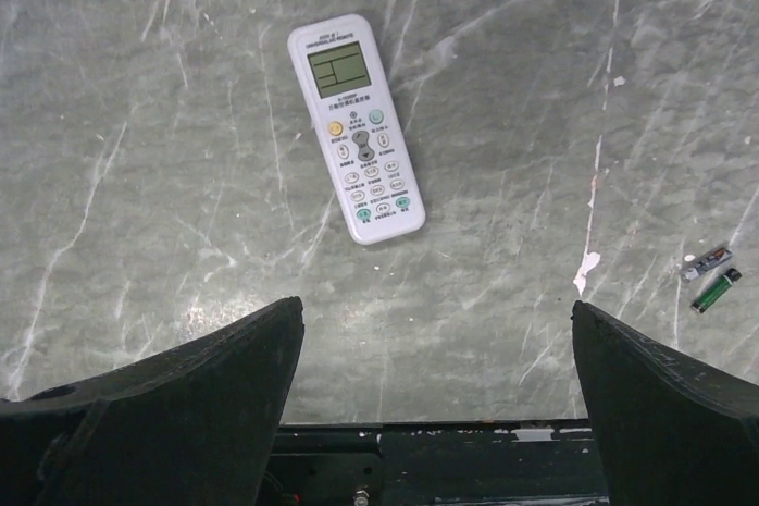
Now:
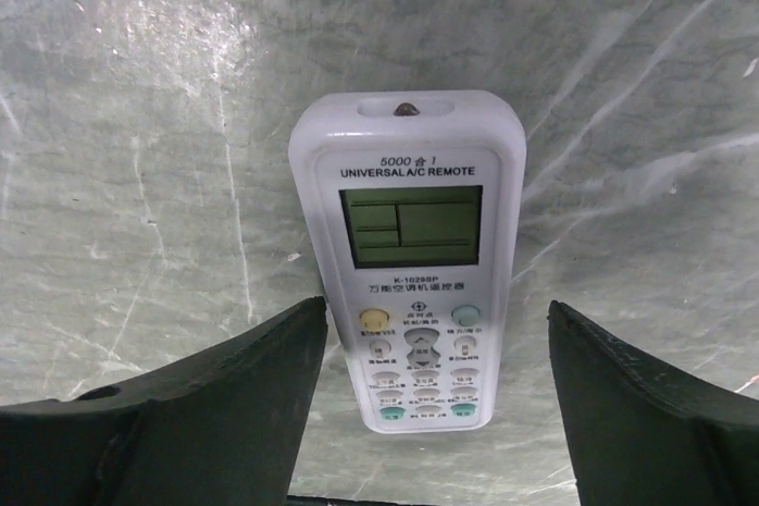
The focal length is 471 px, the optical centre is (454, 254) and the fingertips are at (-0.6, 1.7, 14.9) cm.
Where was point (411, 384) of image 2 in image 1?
[367, 182]
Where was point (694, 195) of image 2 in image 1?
[466, 56]
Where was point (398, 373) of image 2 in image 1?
[357, 173]
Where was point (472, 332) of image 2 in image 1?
[383, 129]
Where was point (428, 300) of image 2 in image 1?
[356, 109]
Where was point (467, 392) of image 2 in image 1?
[399, 184]
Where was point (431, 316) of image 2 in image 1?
[360, 120]
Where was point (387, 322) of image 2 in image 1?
[342, 130]
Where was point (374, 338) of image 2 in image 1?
[338, 144]
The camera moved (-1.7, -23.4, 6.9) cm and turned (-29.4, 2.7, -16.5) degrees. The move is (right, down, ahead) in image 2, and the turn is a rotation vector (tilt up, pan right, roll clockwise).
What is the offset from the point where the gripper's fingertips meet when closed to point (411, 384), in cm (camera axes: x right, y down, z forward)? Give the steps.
Same point in image 1: (367, 182)
Lens distortion: small
With the camera's turn undone = (367, 182) rotated by (29.4, -2.7, 16.5) degrees = (389, -150)
Parallax in y = -150 − 384 = -534 px
Pixels from centre = -150 − 254 = -404 px
Depth = (focal length × move down − pixels from centre × move ahead) ÷ parallax = (471 × (-23.4) − (-404) × 6.9) ÷ (-534) = (-11021.4 − (-2787.6)) ÷ (-534) = -8233.8 ÷ (-534) = 15.4 cm
Right of the camera = (x − centre x) × depth ÷ focal length = (411 − 454) × 15.4 ÷ 471 = -1.4 cm
Down from the camera = (y − centre y) × depth ÷ focal length = (384 − 254) × 15.4 ÷ 471 = 4.3 cm
From the fingertips = (right, down, depth) − fingertips = (-1.4, 4.3, 15.4) − (-0.6, 1.7, 14.9) = (-0.8, 2.6, 0.5) cm
Would closing now pinch that exact spot? no
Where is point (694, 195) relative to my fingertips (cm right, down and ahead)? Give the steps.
Same point in image 1: (466, 56)
Lens distortion: small
With the camera's turn undone = (466, 56) rotated by (29.4, -2.7, 16.5) degrees = (573, -329)
Parallax in y = -329 − 195 = -524 px
Pixels from centre = -329 − 254 = -583 px
Depth = (focal length × move down − pixels from centre × move ahead) ÷ parallax = (471 × (-23.4) − (-583) × 6.9) ÷ (-524) = (-11021.4 − (-4022.7)) ÷ (-524) = -6998.7 ÷ (-524) = 13.4 cm
Right of the camera = (x − centre x) × depth ÷ focal length = (694 − 454) × 13.4 ÷ 471 = 6.8 cm
Down from the camera = (y − centre y) × depth ÷ focal length = (195 − 254) × 13.4 ÷ 471 = -1.7 cm
From the fingertips = (right, down, depth) − fingertips = (6.8, -1.7, 13.4) − (-0.6, 1.7, 14.9) = (7.4, -3.4, -1.5) cm
Would closing now pinch that exact spot? no
